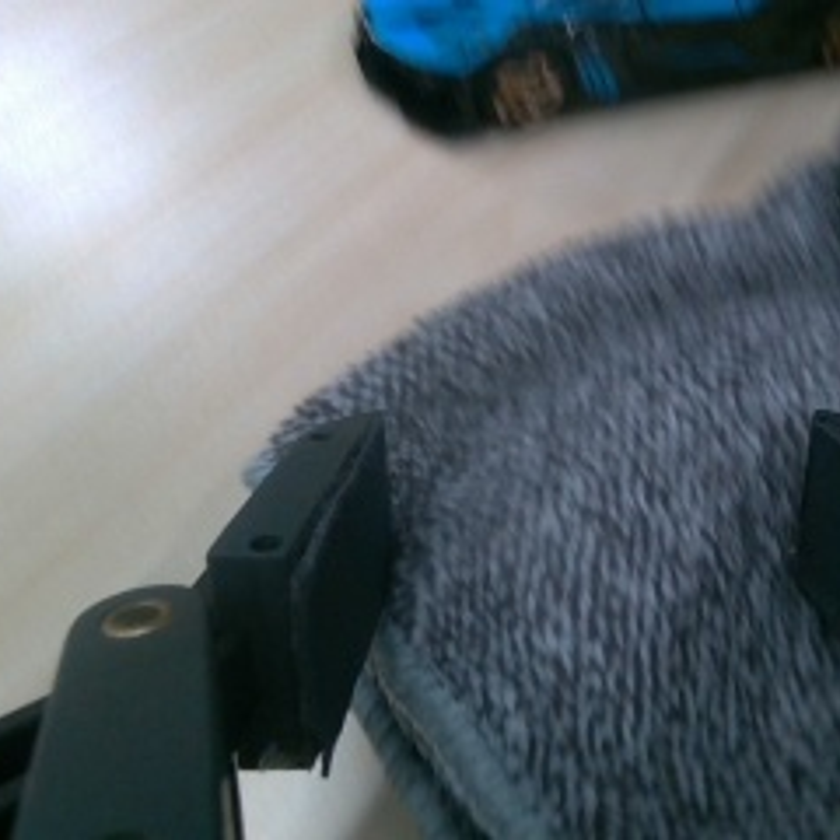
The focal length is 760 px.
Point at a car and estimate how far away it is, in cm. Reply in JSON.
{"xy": [477, 61], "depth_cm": 17.0}
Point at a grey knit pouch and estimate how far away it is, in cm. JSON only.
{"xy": [610, 691], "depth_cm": 8.2}
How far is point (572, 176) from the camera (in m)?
0.176
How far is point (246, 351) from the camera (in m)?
0.147
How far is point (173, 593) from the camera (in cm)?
6.4
